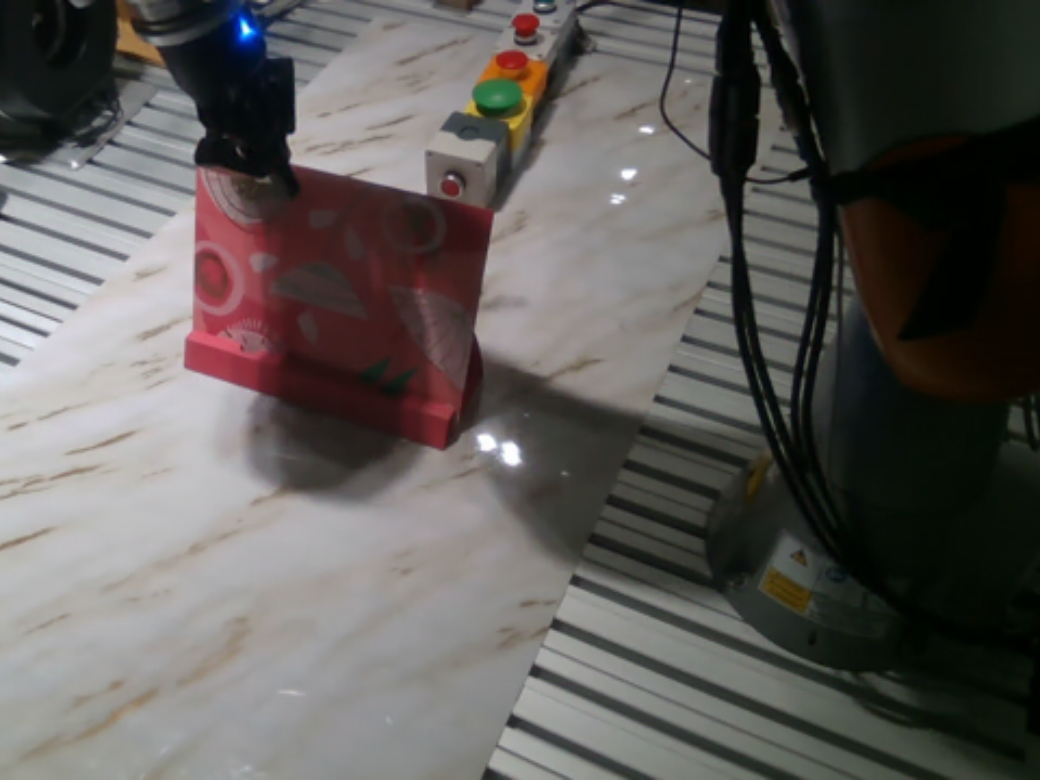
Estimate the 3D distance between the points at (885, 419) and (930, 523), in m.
0.07
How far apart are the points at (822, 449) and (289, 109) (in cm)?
48.4
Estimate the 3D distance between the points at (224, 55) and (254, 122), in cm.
6.8
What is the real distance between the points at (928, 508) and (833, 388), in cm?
9.8
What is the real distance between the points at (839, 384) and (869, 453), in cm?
5.2
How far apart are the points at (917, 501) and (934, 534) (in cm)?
3.0
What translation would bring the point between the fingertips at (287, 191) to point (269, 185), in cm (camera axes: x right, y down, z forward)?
-1.1, 0.0, -2.6
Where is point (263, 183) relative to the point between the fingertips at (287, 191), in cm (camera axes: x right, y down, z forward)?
-1.7, -0.2, -2.5
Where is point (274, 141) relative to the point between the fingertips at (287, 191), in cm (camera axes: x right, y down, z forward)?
-0.7, -3.4, -3.3
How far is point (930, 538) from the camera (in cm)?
66.8
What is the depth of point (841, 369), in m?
0.69
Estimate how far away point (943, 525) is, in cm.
66.0
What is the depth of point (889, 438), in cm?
66.2
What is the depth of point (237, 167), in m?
0.76
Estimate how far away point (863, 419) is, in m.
0.67
